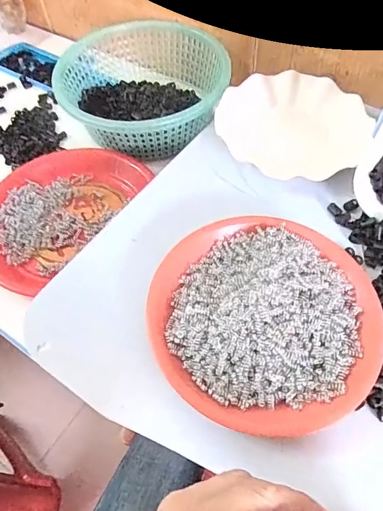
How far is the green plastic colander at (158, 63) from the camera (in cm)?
58.2
